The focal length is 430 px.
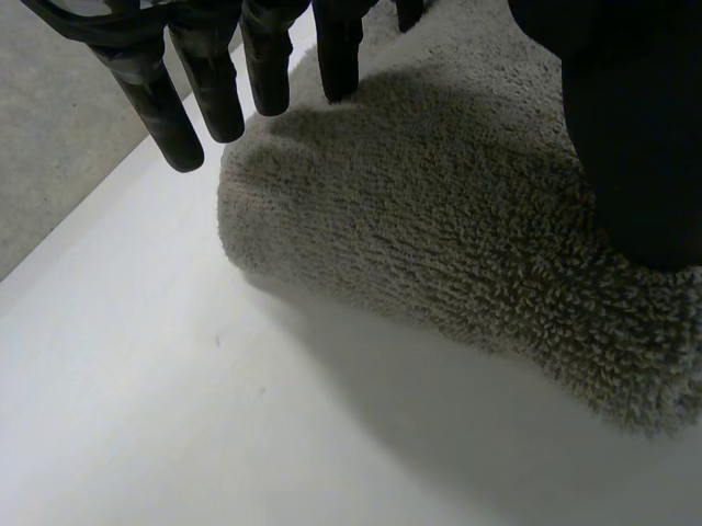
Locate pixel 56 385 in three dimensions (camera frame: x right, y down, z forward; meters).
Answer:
(-0.190, 0.076, 0.274)

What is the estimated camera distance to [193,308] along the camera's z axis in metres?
0.244

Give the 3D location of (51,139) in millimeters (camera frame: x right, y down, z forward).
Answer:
(-399, -169, 566)

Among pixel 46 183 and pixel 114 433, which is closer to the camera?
pixel 114 433

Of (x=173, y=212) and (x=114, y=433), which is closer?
(x=114, y=433)

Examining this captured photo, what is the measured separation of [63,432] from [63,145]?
481mm

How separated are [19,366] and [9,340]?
2.15 inches

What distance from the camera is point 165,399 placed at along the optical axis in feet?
0.687

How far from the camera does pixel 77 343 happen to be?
0.295m

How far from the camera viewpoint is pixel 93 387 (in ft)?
0.817

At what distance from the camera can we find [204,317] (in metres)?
0.233

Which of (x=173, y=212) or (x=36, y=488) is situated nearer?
(x=36, y=488)

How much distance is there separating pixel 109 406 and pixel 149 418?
0.040 meters

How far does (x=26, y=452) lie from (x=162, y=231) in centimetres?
16.7

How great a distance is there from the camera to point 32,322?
1.168 ft

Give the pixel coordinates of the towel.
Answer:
(439, 219)

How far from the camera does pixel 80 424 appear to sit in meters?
0.233

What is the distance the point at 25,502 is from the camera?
0.217 meters
